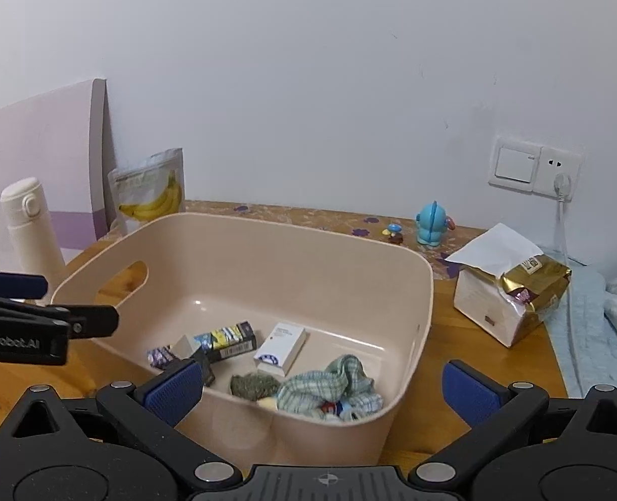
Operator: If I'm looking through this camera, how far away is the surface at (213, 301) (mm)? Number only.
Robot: 441
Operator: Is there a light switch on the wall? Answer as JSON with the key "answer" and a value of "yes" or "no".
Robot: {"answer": "yes"}
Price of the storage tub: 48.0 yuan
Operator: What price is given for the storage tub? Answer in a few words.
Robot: 48.0 yuan
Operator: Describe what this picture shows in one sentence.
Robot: A robot gripper faces a large beige tub holding small boxes and cloth, on a wooden table against a white wall with a few other items around it.
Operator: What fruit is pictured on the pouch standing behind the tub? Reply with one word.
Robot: Banana
